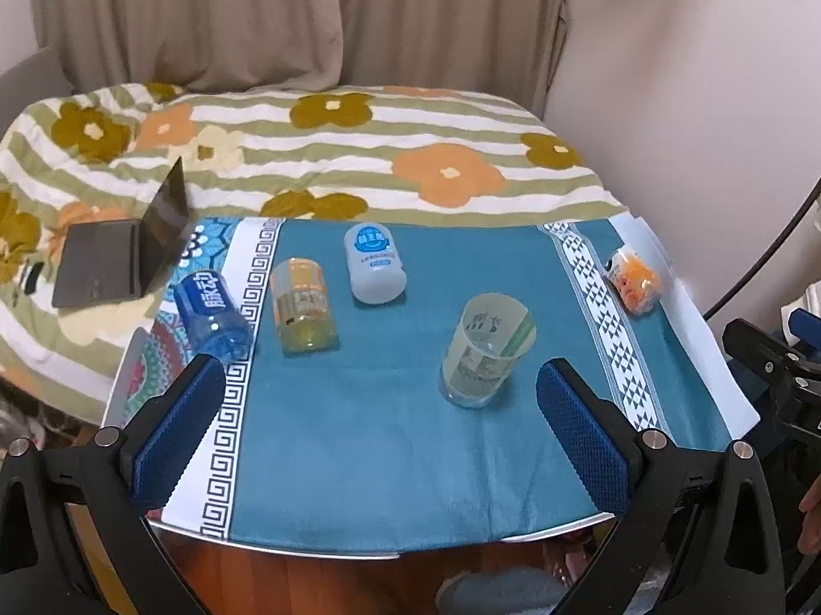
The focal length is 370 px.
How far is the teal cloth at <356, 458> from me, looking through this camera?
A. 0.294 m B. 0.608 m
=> A. 0.294 m
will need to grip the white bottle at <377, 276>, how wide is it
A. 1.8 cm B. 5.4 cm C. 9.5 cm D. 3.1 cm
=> B. 5.4 cm
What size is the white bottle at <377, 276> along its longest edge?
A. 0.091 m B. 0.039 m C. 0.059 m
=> A. 0.091 m
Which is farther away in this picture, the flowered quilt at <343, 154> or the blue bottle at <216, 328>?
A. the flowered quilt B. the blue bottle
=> A. the flowered quilt
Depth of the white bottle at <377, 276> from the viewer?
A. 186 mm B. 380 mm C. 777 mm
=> B. 380 mm
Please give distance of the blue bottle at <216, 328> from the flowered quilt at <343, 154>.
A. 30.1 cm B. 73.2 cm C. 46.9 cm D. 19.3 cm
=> B. 73.2 cm
